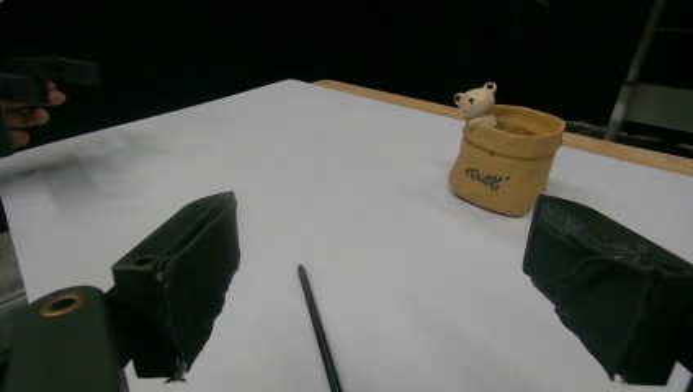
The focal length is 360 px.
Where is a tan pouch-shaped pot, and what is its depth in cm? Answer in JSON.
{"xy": [500, 169], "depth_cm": 28.9}
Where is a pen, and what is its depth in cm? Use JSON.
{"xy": [330, 371], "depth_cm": 19.7}
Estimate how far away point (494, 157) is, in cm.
28.9
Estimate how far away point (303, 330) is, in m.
0.223
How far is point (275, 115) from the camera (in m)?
0.566
